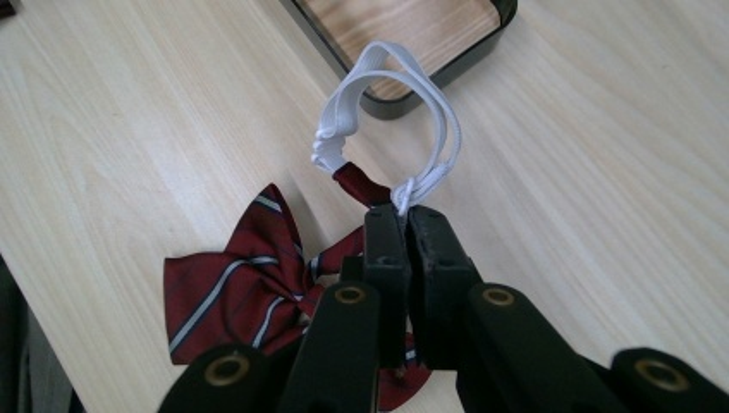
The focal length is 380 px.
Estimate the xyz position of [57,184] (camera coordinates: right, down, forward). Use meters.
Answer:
(-0.188, -0.013, 0.228)

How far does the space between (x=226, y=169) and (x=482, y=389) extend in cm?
19.8

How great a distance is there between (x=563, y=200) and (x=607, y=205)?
0.025 m

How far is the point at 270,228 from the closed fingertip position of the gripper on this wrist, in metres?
0.111

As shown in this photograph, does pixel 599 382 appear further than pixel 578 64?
No

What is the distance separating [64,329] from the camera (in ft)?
0.712

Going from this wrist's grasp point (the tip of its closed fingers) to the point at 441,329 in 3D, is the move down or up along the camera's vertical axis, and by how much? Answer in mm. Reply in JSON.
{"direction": "down", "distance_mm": 18}

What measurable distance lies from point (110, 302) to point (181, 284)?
4.7cm

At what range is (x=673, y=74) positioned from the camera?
8.58 inches

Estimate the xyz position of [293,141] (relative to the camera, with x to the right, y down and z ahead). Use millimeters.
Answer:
(-42, -38, 224)

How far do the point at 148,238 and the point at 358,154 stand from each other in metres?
0.134

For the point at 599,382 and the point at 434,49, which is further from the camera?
the point at 434,49

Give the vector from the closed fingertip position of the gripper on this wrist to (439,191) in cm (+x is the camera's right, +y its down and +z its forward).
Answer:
(3.5, -1.5, 10.4)

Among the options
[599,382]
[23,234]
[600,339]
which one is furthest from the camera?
[23,234]

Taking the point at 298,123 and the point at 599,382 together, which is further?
the point at 298,123

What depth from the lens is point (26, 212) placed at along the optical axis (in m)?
0.227

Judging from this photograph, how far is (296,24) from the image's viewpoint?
0.761 feet

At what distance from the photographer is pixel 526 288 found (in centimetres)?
20.8

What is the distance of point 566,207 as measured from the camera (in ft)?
0.695

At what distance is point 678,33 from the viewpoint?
8.68 inches

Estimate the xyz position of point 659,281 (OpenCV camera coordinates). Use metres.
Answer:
(0.163, 0.041, 0.205)

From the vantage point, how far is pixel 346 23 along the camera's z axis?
220 mm

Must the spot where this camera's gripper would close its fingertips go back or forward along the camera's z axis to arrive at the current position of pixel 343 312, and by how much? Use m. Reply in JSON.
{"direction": "back", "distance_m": 0.048}

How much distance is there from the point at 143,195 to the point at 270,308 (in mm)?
105

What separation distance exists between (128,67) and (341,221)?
0.548 ft

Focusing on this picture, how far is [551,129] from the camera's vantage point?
0.217 metres

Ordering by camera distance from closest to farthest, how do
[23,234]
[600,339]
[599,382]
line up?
1. [599,382]
2. [600,339]
3. [23,234]
